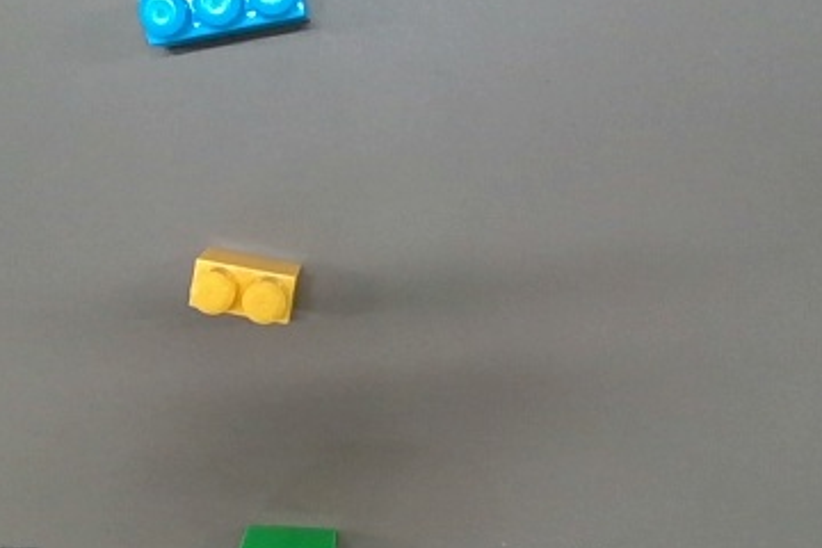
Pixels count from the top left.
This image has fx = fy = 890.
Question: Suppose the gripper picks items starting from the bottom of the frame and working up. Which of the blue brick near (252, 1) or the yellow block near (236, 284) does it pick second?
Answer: the blue brick

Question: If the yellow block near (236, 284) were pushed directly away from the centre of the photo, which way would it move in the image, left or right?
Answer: left

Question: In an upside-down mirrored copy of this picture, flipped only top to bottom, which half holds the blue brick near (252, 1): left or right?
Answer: left

